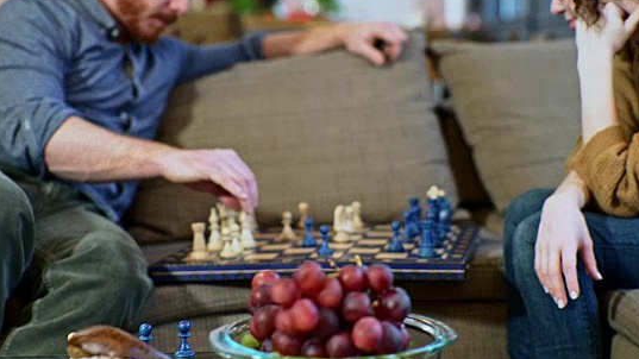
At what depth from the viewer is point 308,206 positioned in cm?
245

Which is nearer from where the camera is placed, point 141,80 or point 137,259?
point 137,259

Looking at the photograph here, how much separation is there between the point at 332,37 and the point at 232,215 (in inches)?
24.7

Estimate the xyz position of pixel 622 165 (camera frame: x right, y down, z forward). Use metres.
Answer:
(0.50, -0.02, 1.72)

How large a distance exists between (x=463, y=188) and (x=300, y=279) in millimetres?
1733

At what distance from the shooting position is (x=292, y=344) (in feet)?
3.21

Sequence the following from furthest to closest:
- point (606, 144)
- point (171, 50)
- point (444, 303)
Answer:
1. point (171, 50)
2. point (444, 303)
3. point (606, 144)

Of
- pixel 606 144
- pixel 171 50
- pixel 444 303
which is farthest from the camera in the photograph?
pixel 171 50

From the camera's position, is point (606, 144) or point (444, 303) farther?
point (444, 303)

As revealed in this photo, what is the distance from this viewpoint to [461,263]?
1934mm

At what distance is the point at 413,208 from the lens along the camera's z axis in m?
2.26

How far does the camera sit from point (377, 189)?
2.46m

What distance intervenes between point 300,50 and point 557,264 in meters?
1.21

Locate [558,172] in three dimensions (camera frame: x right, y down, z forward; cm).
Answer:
(56, -2, 245)

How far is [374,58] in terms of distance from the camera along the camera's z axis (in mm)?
2575

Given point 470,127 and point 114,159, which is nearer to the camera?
point 114,159

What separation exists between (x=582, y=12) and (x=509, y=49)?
2.88 feet

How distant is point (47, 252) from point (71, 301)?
0.49ft

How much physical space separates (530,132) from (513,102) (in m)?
0.10

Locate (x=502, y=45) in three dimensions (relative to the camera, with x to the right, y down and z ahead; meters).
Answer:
(0.48, -0.35, 2.70)

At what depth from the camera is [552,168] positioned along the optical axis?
2.46 metres

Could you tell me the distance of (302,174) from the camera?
2.46 metres

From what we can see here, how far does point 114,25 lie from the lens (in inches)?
92.3
